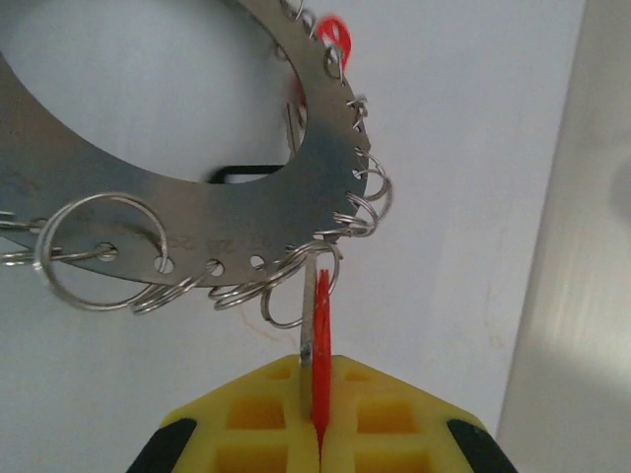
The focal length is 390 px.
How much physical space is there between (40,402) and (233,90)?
14.3 centimetres

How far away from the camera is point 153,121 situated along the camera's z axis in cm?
14.9

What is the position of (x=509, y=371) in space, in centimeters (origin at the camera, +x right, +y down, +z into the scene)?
(18.6, 12.8, 36.6)

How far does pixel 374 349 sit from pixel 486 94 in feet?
0.634

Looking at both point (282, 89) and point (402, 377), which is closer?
point (282, 89)

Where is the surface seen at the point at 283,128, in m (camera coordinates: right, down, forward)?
(-0.014, -0.051, 0.182)

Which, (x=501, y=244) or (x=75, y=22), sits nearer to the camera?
(x=75, y=22)

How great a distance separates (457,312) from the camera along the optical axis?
0.297 metres

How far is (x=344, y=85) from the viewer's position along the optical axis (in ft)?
0.562

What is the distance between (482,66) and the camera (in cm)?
26.3

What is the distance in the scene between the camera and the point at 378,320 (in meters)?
0.244

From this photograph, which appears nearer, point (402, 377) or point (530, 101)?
point (402, 377)

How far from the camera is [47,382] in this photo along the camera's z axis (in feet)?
0.469

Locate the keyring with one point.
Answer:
(149,211)

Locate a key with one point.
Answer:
[322,297]

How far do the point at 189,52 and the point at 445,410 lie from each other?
152 mm

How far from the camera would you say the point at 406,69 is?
8.74 inches

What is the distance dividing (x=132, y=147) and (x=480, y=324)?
291 mm

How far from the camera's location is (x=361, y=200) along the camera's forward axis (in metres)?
0.165
